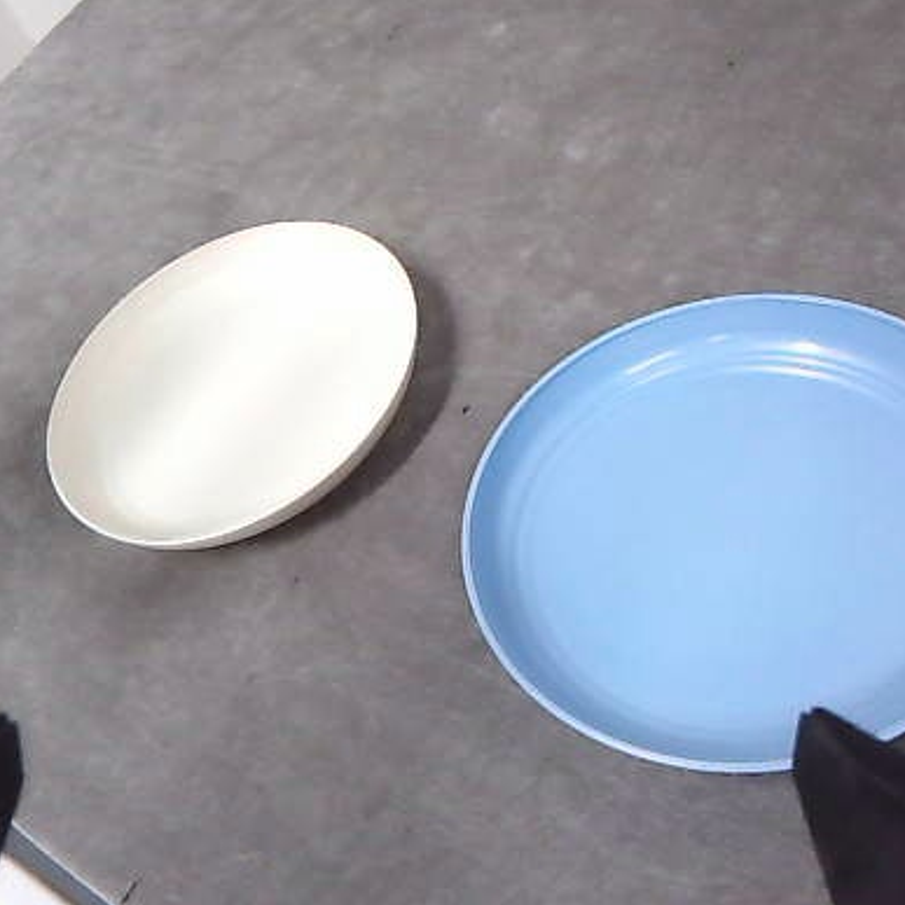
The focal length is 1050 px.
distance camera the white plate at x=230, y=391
21.2 inches.

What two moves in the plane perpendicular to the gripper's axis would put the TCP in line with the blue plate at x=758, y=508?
Right 5.2 inches / down 3.1 inches.

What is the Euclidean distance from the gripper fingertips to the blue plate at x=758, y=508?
12.1 inches.

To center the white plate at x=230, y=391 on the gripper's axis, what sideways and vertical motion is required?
Left 3.6 inches / down 2.9 inches.

